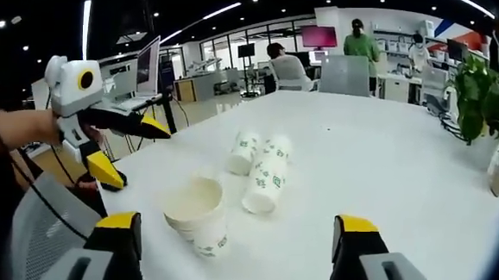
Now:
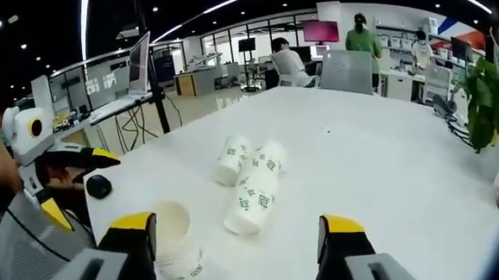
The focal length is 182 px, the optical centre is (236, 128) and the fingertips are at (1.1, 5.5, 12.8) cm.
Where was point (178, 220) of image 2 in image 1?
[208, 191]
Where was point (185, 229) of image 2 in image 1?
[217, 199]
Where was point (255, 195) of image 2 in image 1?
[270, 176]
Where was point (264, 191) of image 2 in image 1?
[276, 173]
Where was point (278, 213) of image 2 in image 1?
[288, 195]
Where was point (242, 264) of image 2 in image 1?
[260, 238]
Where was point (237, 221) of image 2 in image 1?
[255, 199]
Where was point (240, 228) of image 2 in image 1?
[257, 207]
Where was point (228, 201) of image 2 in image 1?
[243, 186]
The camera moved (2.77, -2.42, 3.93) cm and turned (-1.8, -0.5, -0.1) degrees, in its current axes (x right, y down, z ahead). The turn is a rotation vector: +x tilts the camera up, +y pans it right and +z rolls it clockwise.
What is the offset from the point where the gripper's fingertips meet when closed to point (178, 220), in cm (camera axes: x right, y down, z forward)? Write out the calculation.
In image 1: (208, 191)
Lens distortion: too large to triangulate
Depth by eye ≈ 14.5 cm
Right of the camera ≈ -5.3 cm
Down from the camera ≈ 8.3 cm
Offset = (right, down, depth) - fingertips = (-5.3, 8.3, 14.5) - (1.1, 5.5, 12.8) = (-6.4, 2.8, 1.7) cm
Between the fingers? no
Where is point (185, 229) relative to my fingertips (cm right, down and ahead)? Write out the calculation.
In image 1: (217, 199)
Lens distortion: too large to triangulate
Depth by eye ≈ 13.3 cm
Right of the camera ≈ -4.3 cm
Down from the camera ≈ 8.6 cm
Offset = (right, down, depth) - fingertips = (-4.3, 8.6, 13.3) - (1.1, 5.5, 12.8) = (-5.4, 3.1, 0.5) cm
Between the fingers? no
